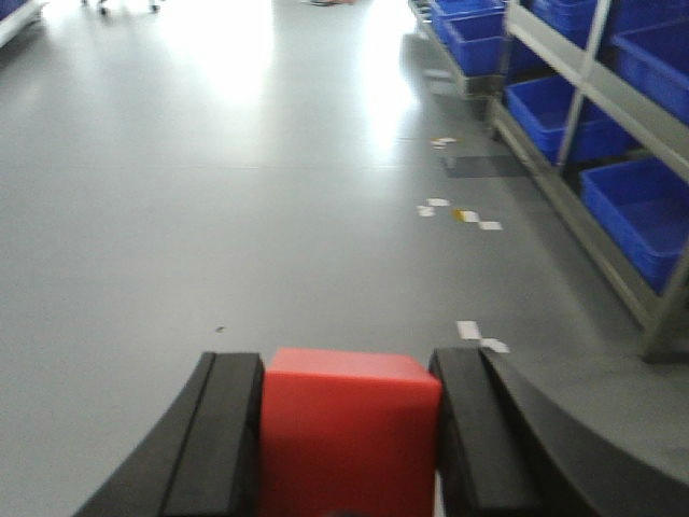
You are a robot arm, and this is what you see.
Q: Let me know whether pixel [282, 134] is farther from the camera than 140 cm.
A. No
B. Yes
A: B. Yes
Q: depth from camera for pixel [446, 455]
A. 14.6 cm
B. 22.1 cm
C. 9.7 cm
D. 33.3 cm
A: C. 9.7 cm
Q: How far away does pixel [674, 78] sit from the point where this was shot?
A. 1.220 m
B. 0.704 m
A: A. 1.220 m
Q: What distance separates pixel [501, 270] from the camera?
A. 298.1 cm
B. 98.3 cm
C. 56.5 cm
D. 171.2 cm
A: D. 171.2 cm
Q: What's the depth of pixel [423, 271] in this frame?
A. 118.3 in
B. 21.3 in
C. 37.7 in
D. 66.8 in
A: D. 66.8 in
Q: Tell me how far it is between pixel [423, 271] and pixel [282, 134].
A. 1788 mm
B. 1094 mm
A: B. 1094 mm
